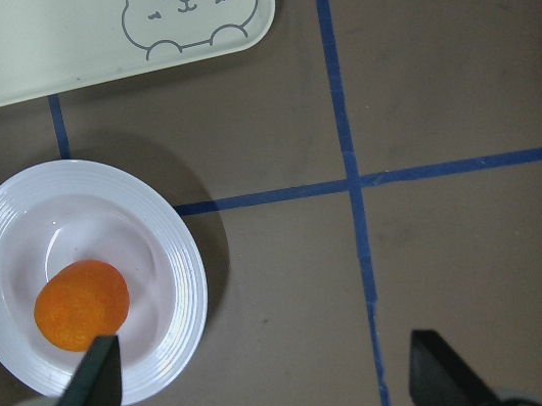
How much farther forward along the tool axis is the plate at <59, 213> than the fingertips? Tell me briefly. 258 millimetres ahead.
How much lateral travel brings the tool tip in line with the plate at <59, 213>? Tell me briefly. Probably 160 millimetres to the left.
